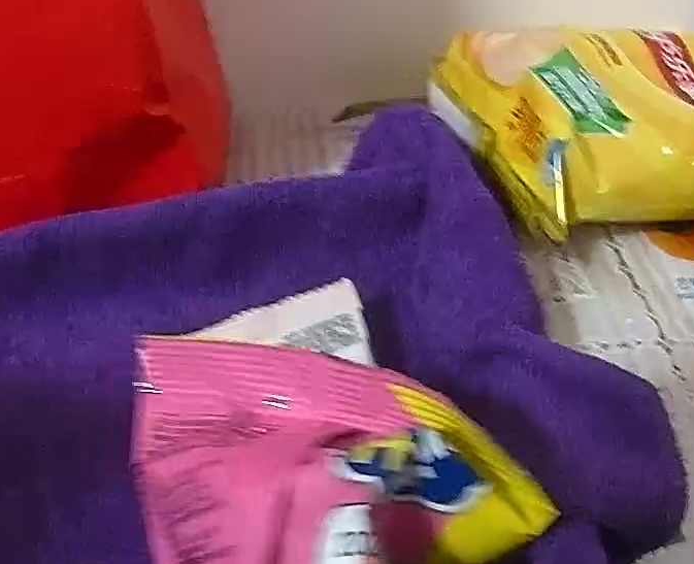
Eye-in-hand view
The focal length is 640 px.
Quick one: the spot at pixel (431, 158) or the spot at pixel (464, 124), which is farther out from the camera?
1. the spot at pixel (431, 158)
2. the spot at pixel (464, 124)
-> 2. the spot at pixel (464, 124)
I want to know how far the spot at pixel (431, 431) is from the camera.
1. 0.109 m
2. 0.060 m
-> 1. 0.109 m
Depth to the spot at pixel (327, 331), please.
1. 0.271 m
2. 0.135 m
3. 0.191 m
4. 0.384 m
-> 3. 0.191 m
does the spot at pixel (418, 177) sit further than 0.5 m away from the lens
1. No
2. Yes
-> 1. No
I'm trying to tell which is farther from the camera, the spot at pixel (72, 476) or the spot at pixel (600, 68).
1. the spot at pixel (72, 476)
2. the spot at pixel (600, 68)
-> 2. the spot at pixel (600, 68)
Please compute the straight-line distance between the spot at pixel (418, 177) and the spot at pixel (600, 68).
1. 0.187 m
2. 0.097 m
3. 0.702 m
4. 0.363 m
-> 2. 0.097 m
